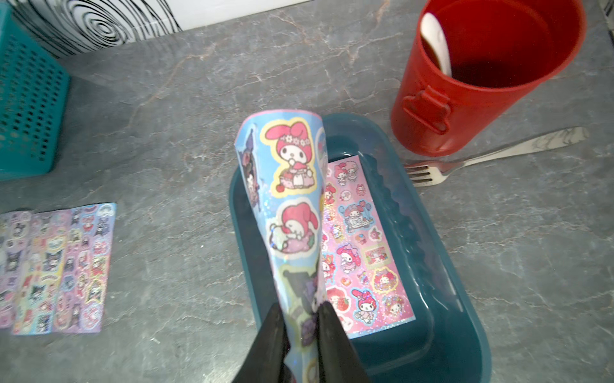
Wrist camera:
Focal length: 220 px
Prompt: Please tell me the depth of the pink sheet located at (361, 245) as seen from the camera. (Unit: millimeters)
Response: 235

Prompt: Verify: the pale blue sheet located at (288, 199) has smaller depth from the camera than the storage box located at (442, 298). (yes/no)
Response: yes

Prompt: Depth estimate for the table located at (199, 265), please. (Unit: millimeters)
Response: 283

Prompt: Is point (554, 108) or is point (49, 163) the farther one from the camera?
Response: point (49, 163)

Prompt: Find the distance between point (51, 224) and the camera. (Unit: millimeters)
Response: 348

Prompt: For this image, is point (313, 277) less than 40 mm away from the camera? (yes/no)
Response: no

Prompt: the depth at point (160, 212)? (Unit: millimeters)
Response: 312

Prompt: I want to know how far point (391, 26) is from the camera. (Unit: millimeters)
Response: 292

